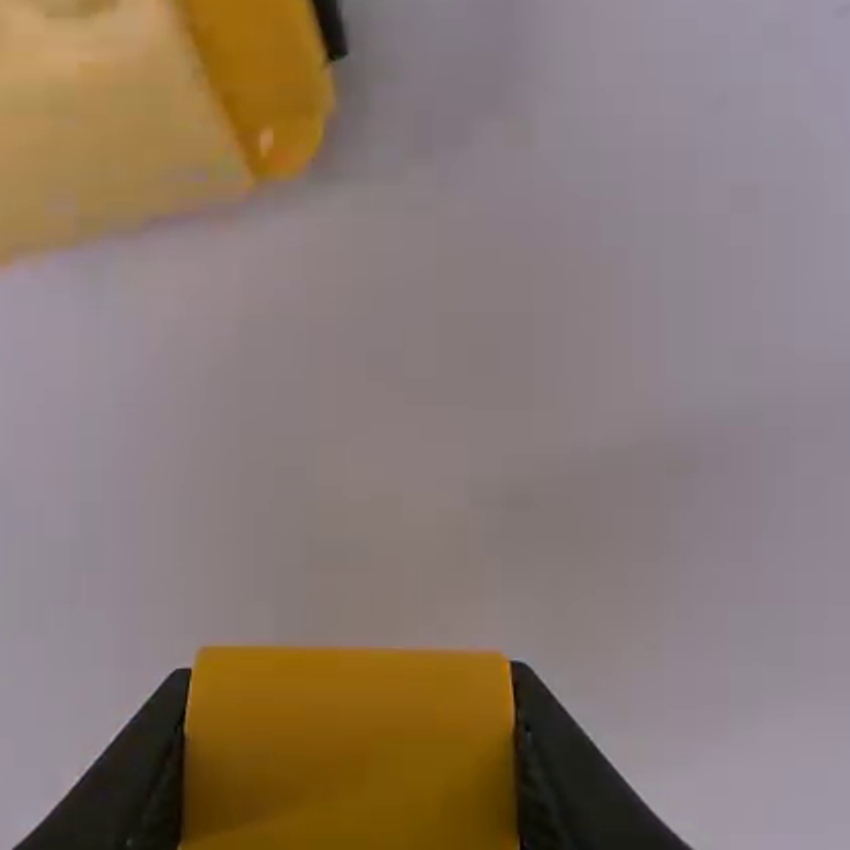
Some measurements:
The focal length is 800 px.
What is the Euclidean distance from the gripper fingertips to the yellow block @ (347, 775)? 18 mm
